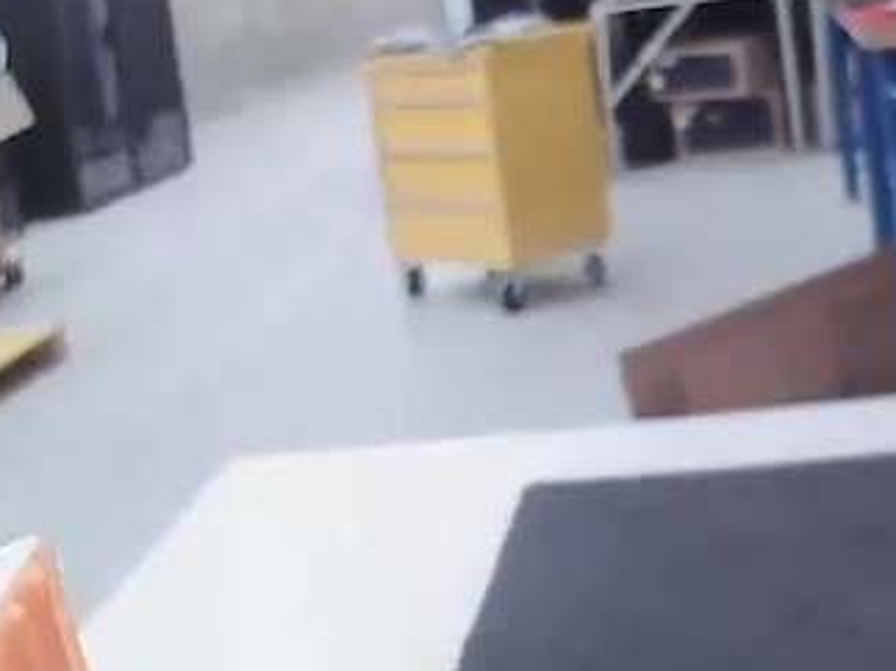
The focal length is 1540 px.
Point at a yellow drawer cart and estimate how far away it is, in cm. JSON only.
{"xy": [489, 128], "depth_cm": 486.4}
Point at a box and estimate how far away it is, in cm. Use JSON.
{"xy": [814, 342], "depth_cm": 318.3}
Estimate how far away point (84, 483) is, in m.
3.627
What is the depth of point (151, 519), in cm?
333.9
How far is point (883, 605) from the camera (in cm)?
78.2
